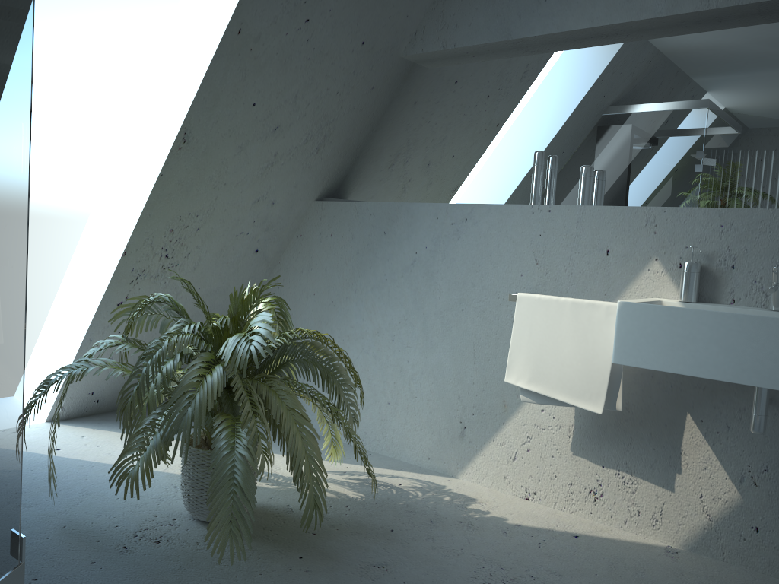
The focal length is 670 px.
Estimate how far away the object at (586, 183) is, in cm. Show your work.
Edge pixels: (587, 165), (584, 205)
Real span ≈ 16.2 cm
Span in pixels = sqrt((587 - 584)^2 + (205 - 165)^2) = 40 px
Depth = focal length * real span / span in pixels = 670 * 16.2 / 40 = 271.4 cm
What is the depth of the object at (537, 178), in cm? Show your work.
Edge pixels: (539, 150), (536, 204)
Real span ≈ 22.8 cm
Span in pixels = sqrt((539 - 536)^2 + (204 - 150)^2) = 54 px
Depth = focal length * real span / span in pixels = 670 * 22.8 / 54 = 282.9 cm
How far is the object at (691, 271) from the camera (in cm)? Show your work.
Edge pixels: (693, 246), (687, 302)
Real span ≈ 19.6 cm
Span in pixels = sqrt((693 - 687)^2 + (302 - 246)^2) = 56 px
Depth = focal length * real span / span in pixels = 670 * 19.6 / 56 = 234.5 cm
